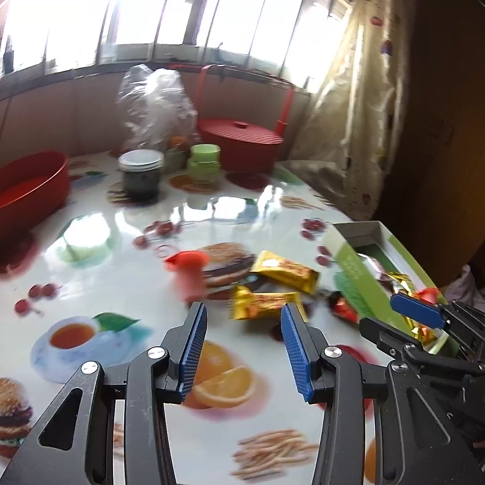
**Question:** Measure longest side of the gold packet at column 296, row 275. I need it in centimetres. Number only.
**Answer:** 7.9

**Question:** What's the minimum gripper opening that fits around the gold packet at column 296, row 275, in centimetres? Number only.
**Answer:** 2.7

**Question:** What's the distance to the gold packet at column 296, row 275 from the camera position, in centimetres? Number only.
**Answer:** 25.7

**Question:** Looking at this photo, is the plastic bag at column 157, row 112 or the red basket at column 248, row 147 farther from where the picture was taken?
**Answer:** red basket

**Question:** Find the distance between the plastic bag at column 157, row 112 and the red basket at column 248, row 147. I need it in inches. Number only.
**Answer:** 7.8

